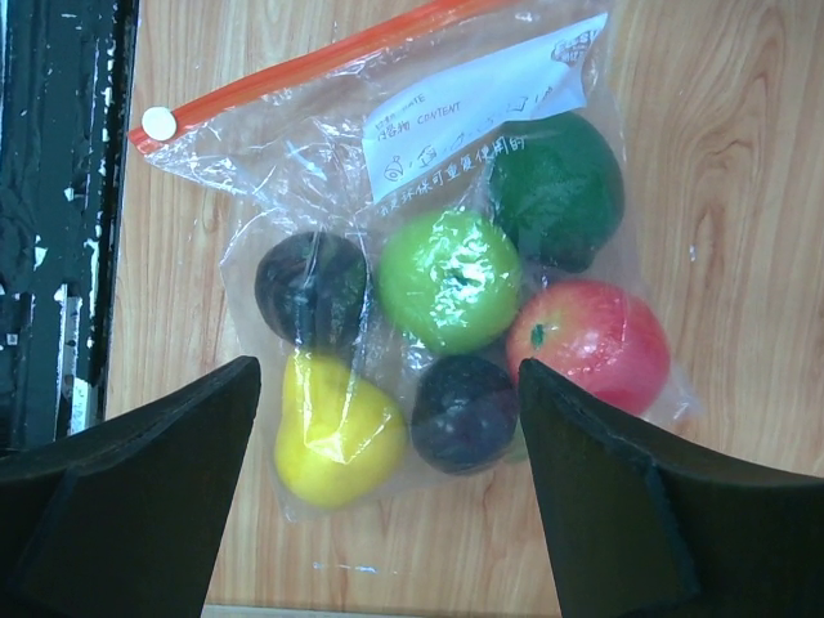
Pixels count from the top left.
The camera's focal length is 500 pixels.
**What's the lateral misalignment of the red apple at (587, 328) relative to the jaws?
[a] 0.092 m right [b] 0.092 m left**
[a]

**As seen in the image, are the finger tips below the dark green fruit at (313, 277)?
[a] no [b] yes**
[b]

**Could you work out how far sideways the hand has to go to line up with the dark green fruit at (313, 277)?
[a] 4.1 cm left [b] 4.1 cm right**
[a]

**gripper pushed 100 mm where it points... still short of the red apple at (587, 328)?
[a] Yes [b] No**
[b]

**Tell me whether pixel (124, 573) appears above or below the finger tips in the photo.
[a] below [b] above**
[a]

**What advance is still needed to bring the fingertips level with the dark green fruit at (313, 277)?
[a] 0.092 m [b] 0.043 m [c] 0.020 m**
[a]

